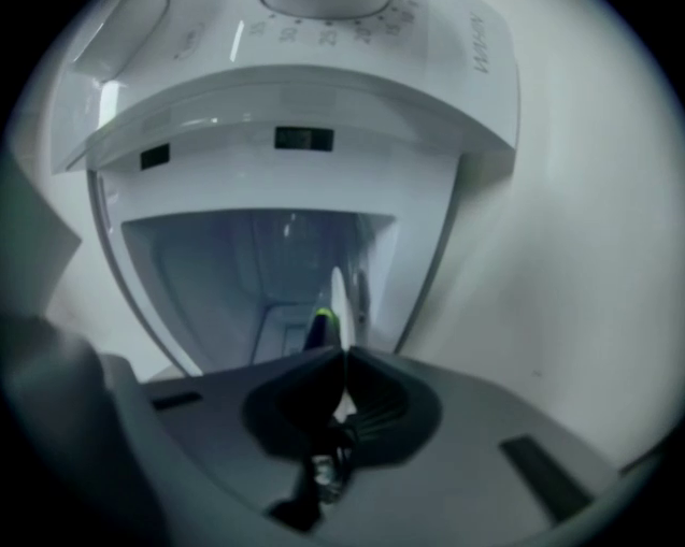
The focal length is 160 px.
(1) please estimate depth for the spot at pixel (267, 273)
Solution: 353 millimeters
(2) The spot at pixel (460, 220) is how far from the camera?
Solution: 82 millimeters
(3) What depth does the camera see the spot at pixel (419, 181) at?
Solution: 67 millimeters
(4) So how far away from us is the spot at pixel (442, 297) in this picture?
Solution: 102 millimeters
(5) what is distance of the spot at pixel (372, 259) to the camera
Solution: 128 millimeters
